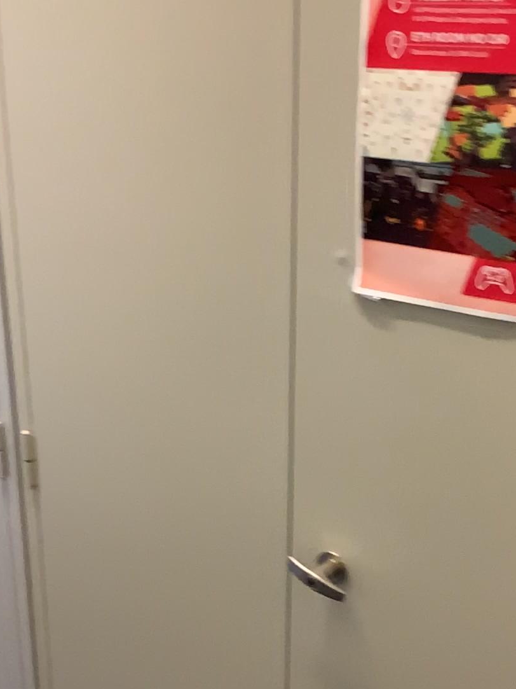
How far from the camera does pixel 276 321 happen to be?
3.84 ft

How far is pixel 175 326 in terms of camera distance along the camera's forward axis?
4.17ft

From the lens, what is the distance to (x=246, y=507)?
4.16ft

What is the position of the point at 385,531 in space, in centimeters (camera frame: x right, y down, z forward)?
(15, 21, 115)

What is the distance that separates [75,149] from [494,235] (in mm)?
580

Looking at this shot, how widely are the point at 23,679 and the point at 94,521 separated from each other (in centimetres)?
40

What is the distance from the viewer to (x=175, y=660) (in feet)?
4.68

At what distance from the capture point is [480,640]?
3.59ft

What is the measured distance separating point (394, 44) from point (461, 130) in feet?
0.35

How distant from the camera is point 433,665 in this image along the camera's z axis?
1.14 m

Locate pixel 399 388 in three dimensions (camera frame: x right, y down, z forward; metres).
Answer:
(0.15, 0.05, 1.09)

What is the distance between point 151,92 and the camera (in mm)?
1207

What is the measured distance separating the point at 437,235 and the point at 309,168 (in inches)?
6.6

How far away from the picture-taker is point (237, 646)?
4.40 feet

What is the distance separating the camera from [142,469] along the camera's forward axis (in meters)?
1.37

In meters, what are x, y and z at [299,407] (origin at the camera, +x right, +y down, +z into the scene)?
(0.05, 0.07, 1.18)
